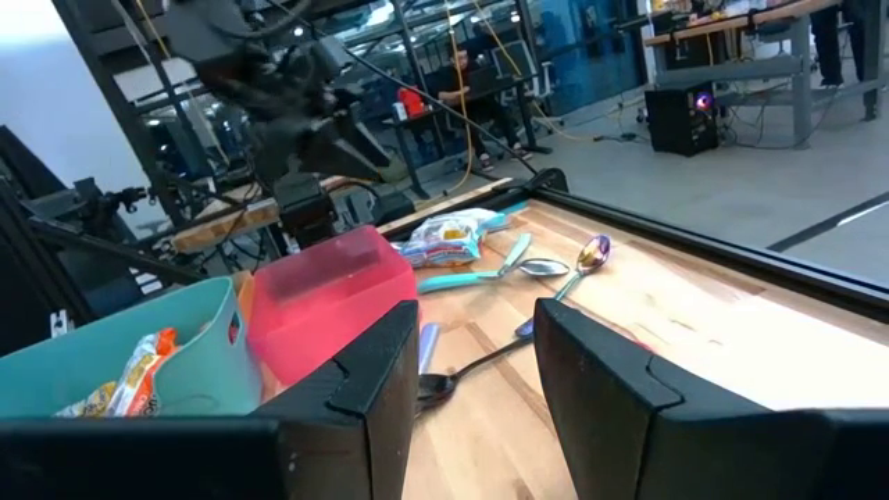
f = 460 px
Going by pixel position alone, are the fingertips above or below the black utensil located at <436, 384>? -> above
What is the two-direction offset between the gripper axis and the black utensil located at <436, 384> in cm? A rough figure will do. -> 2 left, then 19 down
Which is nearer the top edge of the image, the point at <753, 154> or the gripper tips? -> the point at <753, 154>
